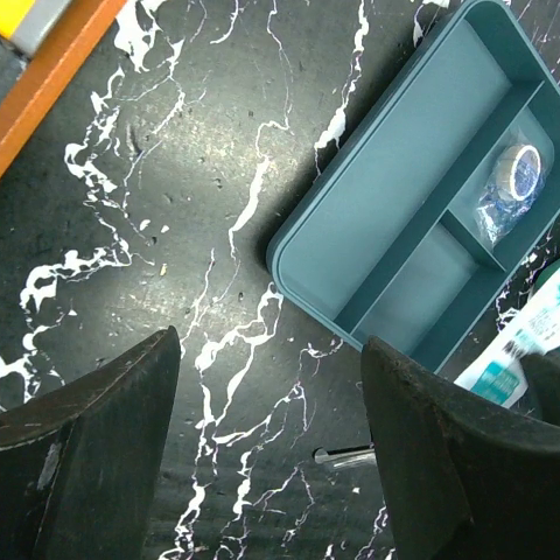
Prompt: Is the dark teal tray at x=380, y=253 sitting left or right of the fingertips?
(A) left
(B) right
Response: B

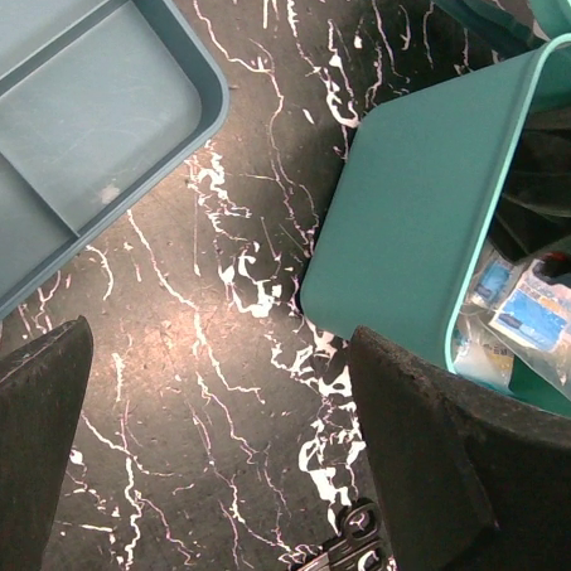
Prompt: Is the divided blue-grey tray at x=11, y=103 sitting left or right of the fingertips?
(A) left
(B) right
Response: A

